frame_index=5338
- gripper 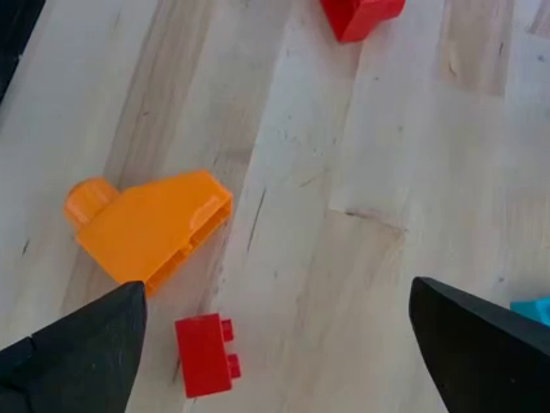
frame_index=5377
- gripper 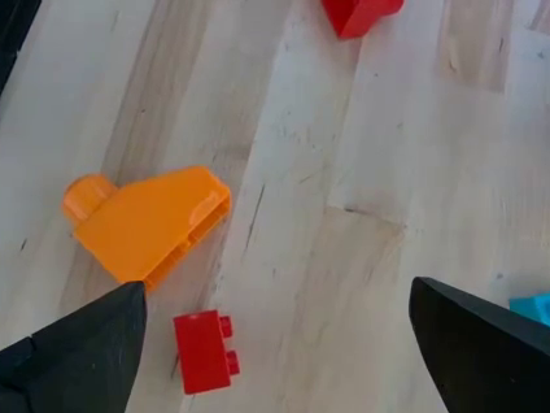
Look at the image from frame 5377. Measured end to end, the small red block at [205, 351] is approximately 3.2 centimeters.
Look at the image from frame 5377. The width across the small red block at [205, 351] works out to 2.0 centimeters.
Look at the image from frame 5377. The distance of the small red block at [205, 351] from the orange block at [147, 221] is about 6.1 centimeters.
